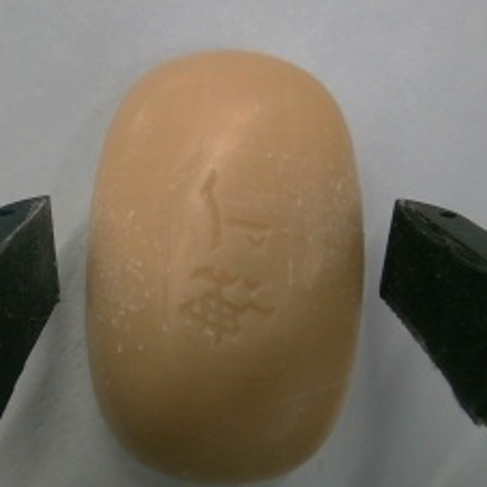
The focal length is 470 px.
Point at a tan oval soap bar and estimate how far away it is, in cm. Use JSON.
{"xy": [224, 262], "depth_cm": 8.2}
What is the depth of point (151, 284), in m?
0.083
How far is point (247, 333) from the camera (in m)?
0.082
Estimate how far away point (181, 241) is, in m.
0.083
